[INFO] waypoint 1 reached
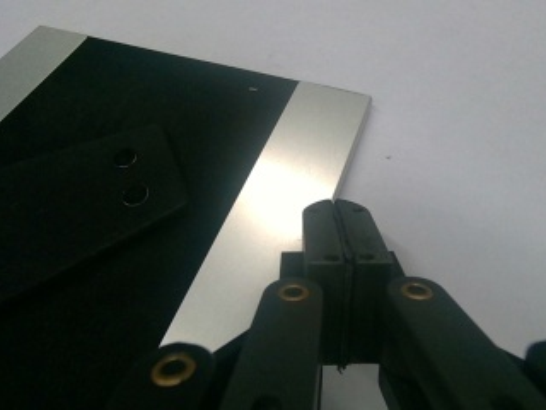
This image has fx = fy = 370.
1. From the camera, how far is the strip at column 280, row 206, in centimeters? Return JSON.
{"result_cm": 12.3}
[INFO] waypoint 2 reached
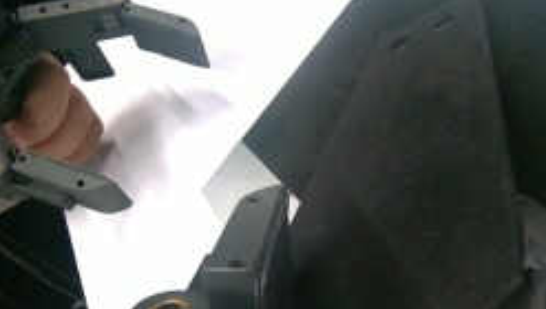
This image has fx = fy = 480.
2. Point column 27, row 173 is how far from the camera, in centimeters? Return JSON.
{"result_cm": 19.8}
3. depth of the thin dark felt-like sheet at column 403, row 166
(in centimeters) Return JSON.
{"result_cm": 9.7}
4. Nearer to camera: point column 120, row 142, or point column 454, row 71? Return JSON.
{"result": "point column 454, row 71"}
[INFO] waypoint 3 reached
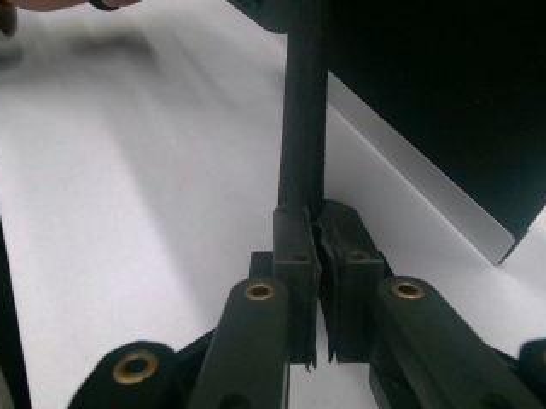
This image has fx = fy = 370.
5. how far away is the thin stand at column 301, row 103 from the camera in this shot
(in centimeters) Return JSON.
{"result_cm": 9.2}
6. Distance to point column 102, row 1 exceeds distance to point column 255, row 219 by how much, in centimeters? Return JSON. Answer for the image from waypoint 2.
{"result_cm": 15.0}
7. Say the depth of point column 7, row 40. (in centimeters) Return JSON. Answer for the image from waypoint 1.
{"result_cm": 18.8}
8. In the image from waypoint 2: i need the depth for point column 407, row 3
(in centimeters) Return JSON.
{"result_cm": 18.7}
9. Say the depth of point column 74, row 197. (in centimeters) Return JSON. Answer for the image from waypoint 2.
{"result_cm": 19.8}
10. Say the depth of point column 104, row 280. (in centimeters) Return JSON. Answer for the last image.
{"result_cm": 15.6}
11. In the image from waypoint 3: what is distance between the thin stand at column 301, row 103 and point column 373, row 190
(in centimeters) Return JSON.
{"result_cm": 9.2}
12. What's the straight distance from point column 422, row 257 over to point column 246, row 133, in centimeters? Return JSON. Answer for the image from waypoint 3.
{"result_cm": 10.8}
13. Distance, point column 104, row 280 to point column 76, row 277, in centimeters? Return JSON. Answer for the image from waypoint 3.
{"result_cm": 1.3}
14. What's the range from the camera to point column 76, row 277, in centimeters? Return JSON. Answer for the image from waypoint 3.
{"result_cm": 15.8}
